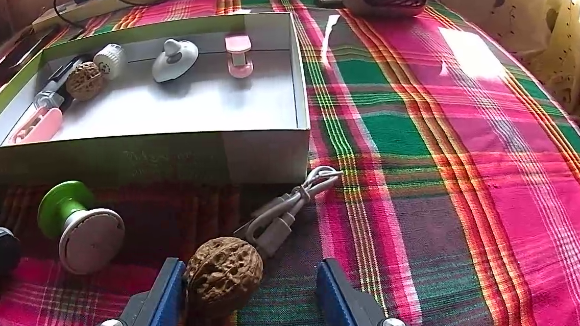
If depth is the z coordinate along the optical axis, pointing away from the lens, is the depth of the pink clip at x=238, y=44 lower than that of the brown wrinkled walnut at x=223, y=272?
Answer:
No
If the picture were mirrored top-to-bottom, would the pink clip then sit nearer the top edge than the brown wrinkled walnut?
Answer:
No
